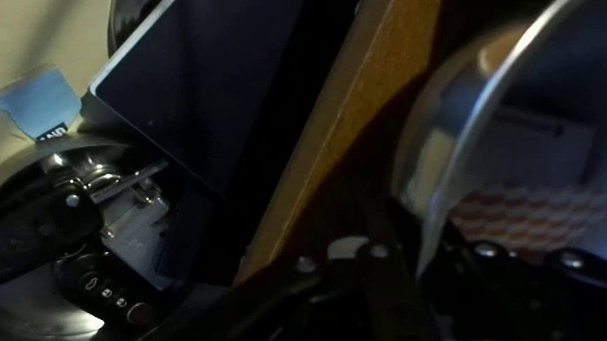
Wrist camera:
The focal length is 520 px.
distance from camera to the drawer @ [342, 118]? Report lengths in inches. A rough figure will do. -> 7in.
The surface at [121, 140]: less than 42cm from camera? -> Yes.
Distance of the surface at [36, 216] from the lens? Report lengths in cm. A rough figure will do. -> 25cm.
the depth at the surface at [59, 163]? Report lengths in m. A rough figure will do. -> 0.26m.
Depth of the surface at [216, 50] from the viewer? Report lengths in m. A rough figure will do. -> 0.26m.
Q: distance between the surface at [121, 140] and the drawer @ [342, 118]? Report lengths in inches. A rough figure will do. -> 5in.
